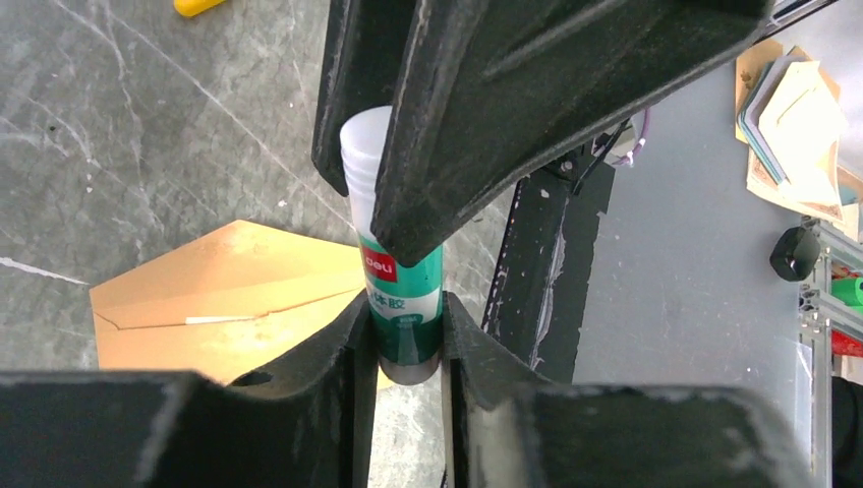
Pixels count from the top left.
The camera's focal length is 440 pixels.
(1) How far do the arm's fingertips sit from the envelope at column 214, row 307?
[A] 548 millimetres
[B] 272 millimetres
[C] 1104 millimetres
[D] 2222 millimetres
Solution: B
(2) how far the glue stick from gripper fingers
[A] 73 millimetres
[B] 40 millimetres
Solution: B
